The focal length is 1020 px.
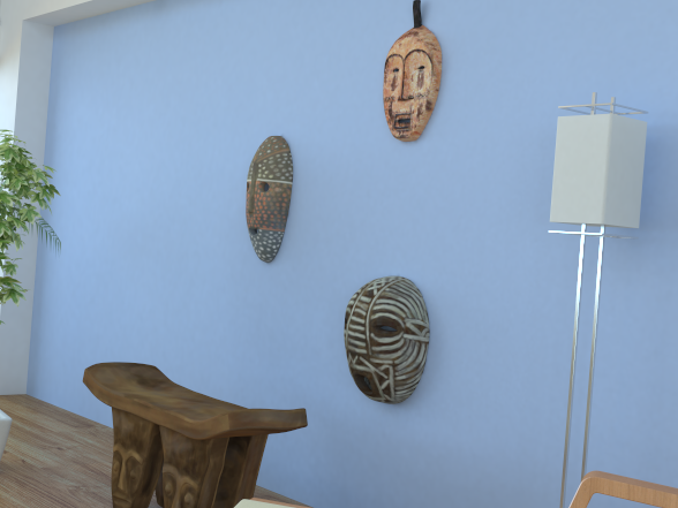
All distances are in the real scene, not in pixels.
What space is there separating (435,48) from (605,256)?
1014mm

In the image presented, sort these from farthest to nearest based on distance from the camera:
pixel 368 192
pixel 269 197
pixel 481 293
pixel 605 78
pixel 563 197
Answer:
pixel 269 197 → pixel 368 192 → pixel 481 293 → pixel 605 78 → pixel 563 197

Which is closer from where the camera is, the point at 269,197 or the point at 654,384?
the point at 654,384

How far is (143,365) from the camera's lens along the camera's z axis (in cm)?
407

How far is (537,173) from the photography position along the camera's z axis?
10.8ft

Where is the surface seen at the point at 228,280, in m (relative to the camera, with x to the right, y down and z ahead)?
(-0.49, 0.12, 4.53)

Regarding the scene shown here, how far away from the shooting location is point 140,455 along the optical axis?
3.60 meters

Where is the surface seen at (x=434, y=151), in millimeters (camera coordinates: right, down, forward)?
(335, -363, 3639)

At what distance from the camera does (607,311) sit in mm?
3084

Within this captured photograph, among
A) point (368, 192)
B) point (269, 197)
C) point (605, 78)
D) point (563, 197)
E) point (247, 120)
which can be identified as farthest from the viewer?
point (247, 120)

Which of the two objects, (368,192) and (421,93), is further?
(368,192)

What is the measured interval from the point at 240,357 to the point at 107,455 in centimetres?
79

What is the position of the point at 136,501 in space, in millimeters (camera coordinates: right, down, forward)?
(-724, 887, 3633)

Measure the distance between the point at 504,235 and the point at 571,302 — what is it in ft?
1.11

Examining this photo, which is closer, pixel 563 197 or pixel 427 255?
pixel 563 197

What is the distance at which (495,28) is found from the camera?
3458 mm

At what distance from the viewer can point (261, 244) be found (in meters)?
4.26

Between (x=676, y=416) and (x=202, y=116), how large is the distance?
8.75 feet

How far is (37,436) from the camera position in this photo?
488 cm

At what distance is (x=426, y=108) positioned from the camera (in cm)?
364

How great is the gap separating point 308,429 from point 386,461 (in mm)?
451

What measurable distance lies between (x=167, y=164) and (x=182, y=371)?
1.02 m

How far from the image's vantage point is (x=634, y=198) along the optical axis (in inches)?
114
